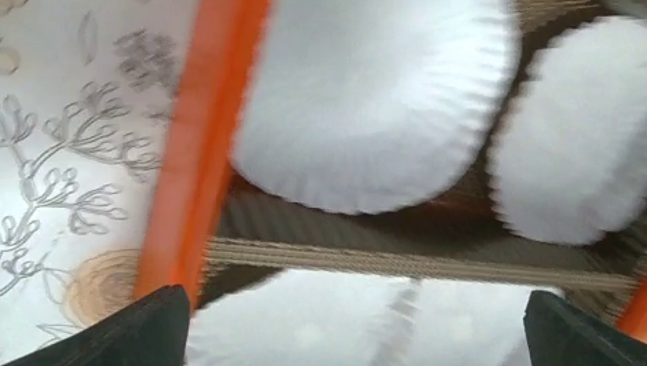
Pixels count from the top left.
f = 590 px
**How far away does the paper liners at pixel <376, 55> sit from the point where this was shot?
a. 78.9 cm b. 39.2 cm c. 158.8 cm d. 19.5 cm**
d.

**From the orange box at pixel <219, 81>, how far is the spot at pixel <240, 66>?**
0.7 cm

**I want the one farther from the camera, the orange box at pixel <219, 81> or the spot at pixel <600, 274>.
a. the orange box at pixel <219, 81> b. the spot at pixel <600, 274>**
b.

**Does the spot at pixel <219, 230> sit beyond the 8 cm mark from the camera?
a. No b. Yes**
b.

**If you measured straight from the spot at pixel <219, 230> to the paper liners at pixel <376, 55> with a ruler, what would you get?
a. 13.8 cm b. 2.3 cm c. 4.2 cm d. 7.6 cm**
d.

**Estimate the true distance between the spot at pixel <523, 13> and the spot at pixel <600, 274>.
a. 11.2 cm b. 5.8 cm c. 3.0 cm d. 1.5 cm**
a.

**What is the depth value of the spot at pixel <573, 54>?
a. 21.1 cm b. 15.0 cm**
a.

